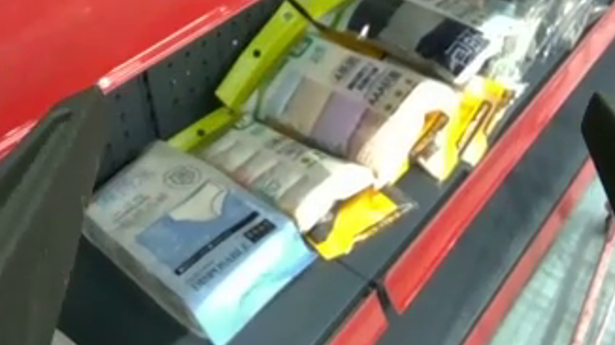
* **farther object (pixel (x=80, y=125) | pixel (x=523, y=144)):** pixel (x=523, y=144)
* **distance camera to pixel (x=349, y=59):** 69.4 centimeters
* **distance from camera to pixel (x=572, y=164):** 122.3 centimeters
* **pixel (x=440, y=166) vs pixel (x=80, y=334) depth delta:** 12.8 centimeters
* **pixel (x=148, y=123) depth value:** 71.0 centimeters
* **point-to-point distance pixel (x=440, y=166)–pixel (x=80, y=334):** 38.5 centimeters
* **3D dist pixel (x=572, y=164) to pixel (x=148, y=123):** 86.9 centimeters
